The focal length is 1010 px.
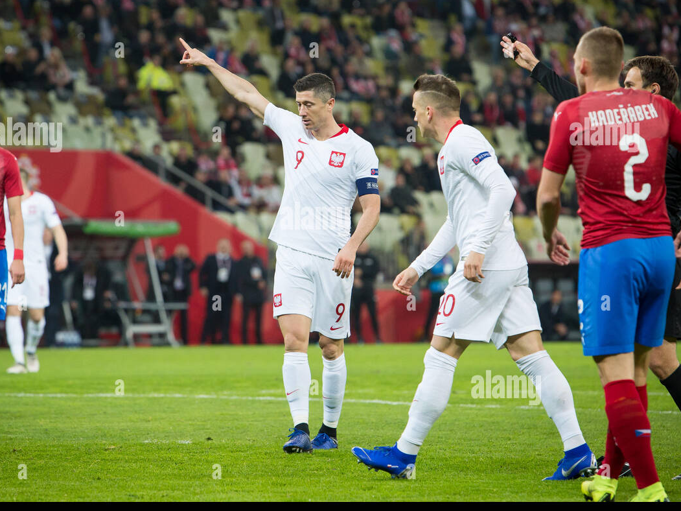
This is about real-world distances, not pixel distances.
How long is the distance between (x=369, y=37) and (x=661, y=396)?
19.2 meters

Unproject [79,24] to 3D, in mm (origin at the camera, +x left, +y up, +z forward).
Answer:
(6196, 5482, 23709)

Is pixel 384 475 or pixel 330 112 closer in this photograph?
pixel 384 475

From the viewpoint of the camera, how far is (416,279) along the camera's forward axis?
563 cm

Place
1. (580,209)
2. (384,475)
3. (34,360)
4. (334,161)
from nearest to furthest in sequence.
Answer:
(580,209)
(384,475)
(334,161)
(34,360)

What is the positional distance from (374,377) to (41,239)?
4.50 m

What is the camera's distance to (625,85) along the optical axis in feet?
18.2

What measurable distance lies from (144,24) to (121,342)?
884cm

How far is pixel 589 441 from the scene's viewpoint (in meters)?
6.88

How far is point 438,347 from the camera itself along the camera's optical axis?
5362 millimetres

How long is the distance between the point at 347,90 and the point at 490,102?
3.70m

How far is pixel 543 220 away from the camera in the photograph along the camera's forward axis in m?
4.56

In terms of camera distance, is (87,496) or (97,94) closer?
(87,496)

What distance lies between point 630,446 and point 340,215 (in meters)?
2.97

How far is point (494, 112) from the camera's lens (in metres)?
25.8

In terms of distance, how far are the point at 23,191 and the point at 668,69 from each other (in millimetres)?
4924

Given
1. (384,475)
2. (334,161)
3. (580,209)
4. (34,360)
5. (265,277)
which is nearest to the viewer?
(580,209)

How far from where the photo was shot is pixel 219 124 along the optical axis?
23060mm

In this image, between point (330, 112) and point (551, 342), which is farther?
point (551, 342)

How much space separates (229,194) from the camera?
21595 millimetres

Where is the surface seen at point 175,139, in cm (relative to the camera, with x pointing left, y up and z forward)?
(375, 262, 2273)

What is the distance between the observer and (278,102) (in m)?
23.5

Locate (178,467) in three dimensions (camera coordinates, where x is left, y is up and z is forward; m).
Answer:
(0.93, -1.21, 5.74)
